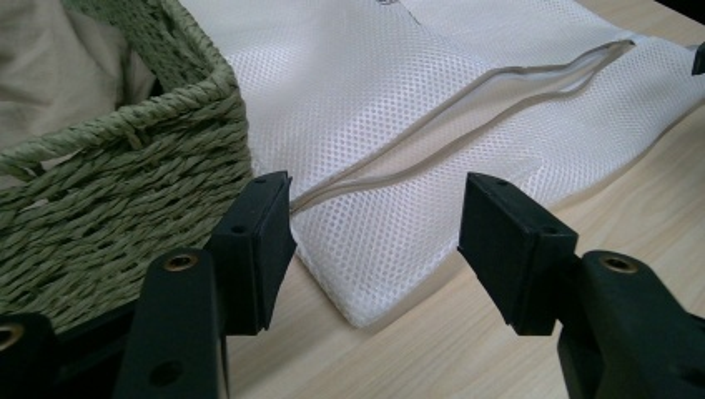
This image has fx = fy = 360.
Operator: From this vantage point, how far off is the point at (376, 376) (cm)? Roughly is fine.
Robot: Maybe 17 centimetres.
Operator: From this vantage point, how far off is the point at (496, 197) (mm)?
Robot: The depth is 92 millimetres.
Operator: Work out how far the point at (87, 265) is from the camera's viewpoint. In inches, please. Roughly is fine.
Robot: Looks like 5 inches.
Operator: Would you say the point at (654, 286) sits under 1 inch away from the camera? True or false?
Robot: false
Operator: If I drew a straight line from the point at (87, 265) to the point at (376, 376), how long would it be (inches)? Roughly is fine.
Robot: I get 5 inches.
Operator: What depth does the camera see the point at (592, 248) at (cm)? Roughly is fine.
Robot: Depth: 22 centimetres.
